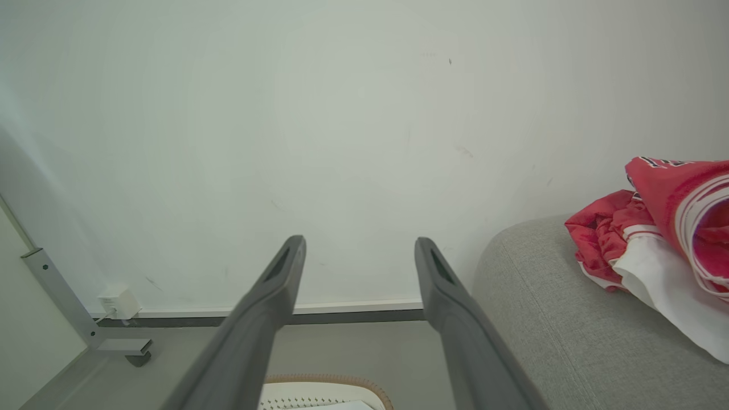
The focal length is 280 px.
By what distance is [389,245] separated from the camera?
66.3cm

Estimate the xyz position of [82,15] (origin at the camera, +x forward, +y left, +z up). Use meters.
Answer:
(0.524, 0.561, 0.434)

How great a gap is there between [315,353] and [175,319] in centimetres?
49.8

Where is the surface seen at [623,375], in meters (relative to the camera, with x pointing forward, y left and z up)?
(0.212, -0.216, -0.120)

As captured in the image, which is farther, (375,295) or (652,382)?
(375,295)

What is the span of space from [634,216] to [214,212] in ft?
2.51

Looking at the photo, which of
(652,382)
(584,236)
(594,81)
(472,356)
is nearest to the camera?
(472,356)

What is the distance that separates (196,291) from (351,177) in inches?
23.56

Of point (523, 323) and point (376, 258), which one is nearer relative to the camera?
point (523, 323)

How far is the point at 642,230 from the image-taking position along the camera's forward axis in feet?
0.79

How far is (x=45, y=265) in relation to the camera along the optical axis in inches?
26.14

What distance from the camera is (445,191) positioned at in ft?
1.91

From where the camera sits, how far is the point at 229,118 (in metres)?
0.58

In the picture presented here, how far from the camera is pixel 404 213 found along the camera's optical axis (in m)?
0.62

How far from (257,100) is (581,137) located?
2.056 ft

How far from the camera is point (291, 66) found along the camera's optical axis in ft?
1.70

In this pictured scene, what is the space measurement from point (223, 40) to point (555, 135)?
0.65 metres

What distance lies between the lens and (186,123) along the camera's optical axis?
59.7 cm

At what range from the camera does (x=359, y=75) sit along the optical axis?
50.9cm

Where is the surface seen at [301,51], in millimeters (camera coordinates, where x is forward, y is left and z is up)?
(505, 106, 325)

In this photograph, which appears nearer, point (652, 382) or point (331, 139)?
point (652, 382)

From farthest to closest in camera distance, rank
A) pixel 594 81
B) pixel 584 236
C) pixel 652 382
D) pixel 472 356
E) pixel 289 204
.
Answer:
pixel 289 204
pixel 594 81
pixel 584 236
pixel 652 382
pixel 472 356

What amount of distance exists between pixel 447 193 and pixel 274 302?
0.55 meters
